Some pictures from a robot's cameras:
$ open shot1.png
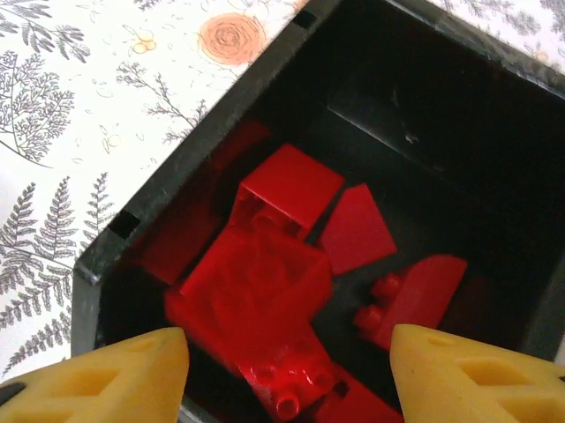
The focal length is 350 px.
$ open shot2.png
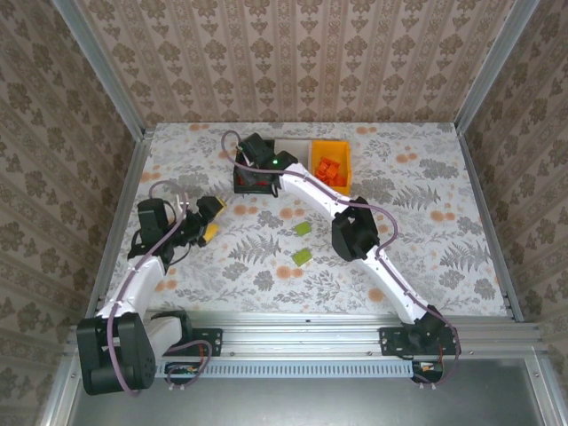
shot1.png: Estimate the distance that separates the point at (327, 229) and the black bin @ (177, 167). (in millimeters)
66 mm
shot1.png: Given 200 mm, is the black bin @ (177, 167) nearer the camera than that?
yes
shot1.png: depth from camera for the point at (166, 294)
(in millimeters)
132 mm
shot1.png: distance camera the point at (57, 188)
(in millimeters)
180 mm
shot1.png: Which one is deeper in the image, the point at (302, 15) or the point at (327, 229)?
the point at (327, 229)
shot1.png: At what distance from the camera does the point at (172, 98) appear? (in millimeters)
197 mm
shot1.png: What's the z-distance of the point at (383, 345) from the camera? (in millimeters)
133 mm
